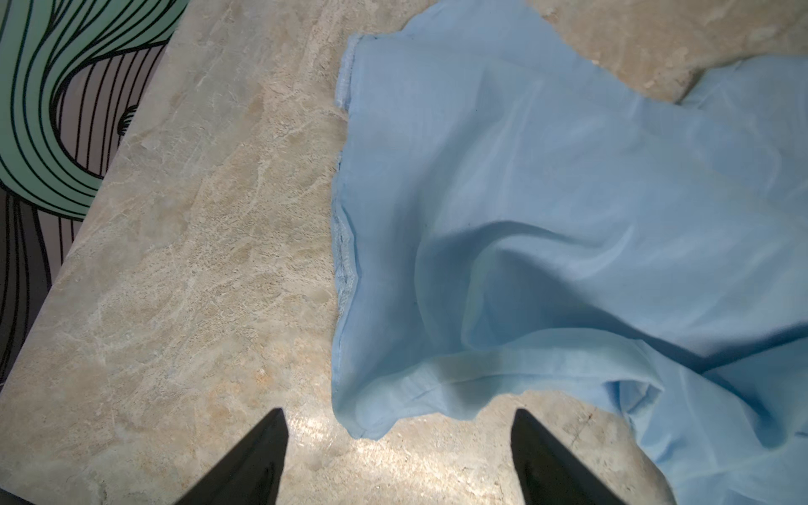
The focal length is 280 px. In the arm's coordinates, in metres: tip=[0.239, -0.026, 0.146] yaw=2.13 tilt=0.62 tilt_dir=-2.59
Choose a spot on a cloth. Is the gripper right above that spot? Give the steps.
Cloth: pixel (570, 227)
Going straight down, the gripper lands at: (395, 354)
Offset right in the picture ≈ 0.143 m
Offset up in the picture ≈ 0.095 m
Picture right, in the arm's axes = (cos(yaw), sin(yaw)) = (cos(2.13), sin(2.13)) = (-0.531, 0.848)
Picture up, in the arm's axes = (-sin(yaw), cos(yaw)) = (-0.848, -0.531)
Move = offset right · picture right + offset up · picture up = 0.143 · (-0.531, 0.848) + 0.095 · (-0.848, -0.531) = (-0.156, 0.071) m
New position = tip + move = (0.239, -0.026) + (-0.156, 0.071) = (0.083, 0.045) m
Distance to move = √((-0.156)² + 0.071²) = 0.171 m
Lined up (within 0.02 m)? 0.171 ≥ 0.02, so no
